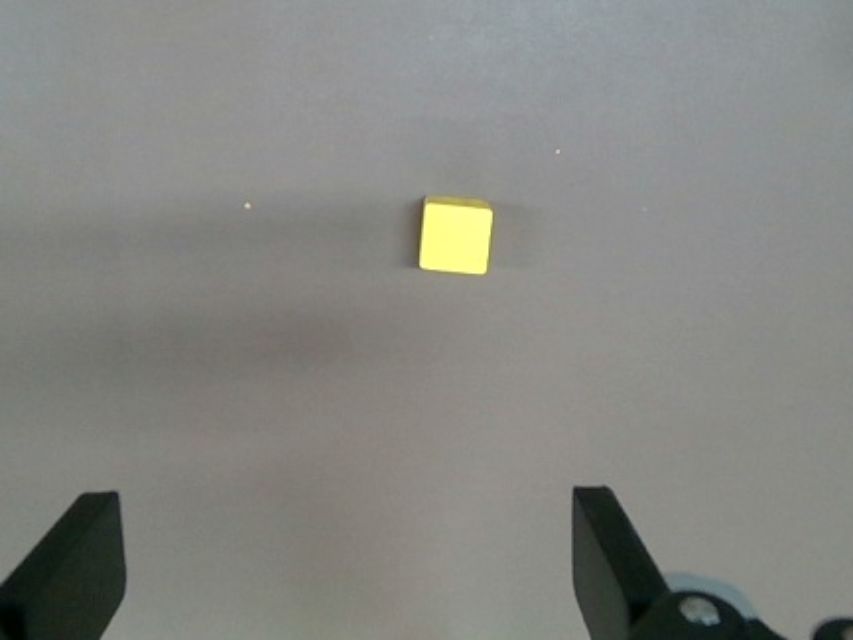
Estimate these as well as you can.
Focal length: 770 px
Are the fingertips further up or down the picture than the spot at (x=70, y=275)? down
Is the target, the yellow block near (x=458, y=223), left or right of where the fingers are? right
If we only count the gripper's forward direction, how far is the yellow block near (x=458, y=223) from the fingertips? 40.1 centimeters
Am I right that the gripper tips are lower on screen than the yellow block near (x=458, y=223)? yes
